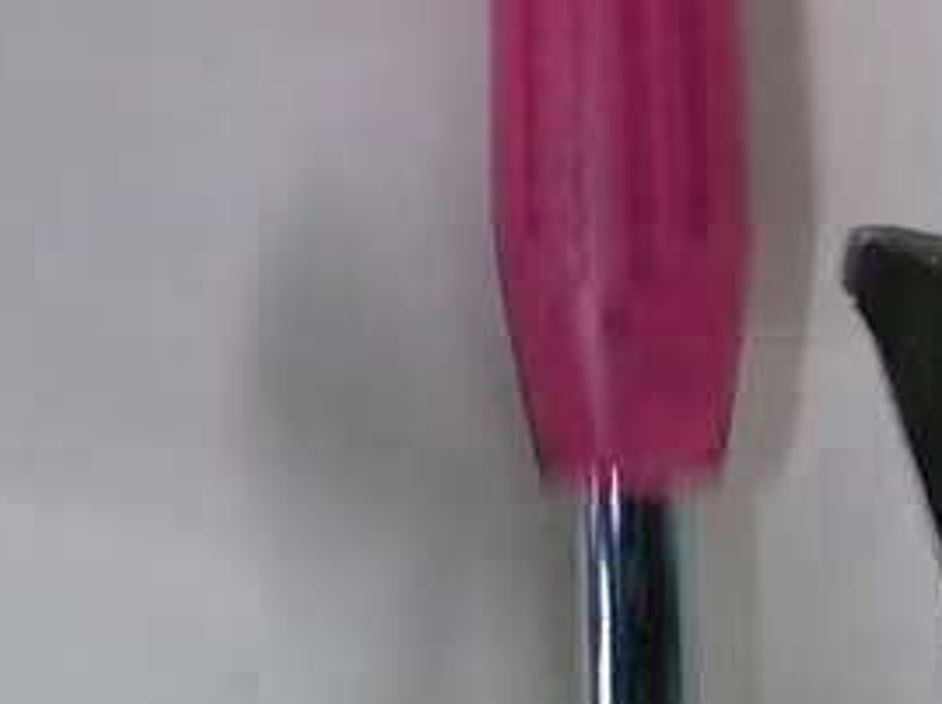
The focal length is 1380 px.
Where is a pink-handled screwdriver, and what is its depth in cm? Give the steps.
Pixel: (621, 183)
Opposite edges: (494, 204), (743, 193)
Apparent span = √((743 − 494)² + (204 − 193)²) = 249 px
Actual span ≈ 2.2 cm
Distance = focal length × actual span ÷ apparent span = 1380 × 2.2 ÷ 249 = 12.2 cm
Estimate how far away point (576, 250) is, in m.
0.117
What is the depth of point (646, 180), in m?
0.118
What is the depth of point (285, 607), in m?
0.125
